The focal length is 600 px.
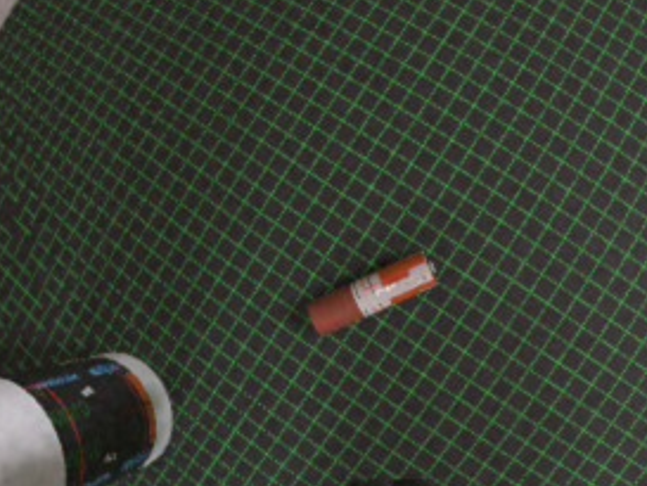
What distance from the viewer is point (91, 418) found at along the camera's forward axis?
0.204 m

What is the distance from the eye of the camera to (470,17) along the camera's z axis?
0.237 meters

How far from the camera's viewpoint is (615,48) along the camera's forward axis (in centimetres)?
22.3

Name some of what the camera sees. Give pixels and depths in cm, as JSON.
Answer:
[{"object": "battery", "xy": [373, 292], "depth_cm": 22.8}, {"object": "bottle", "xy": [20, 449], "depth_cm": 16.6}]

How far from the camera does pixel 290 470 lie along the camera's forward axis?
0.247m

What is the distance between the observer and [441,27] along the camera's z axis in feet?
0.787

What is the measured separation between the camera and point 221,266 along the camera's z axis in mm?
258

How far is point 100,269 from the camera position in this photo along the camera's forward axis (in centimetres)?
27.2

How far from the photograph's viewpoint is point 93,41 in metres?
0.279
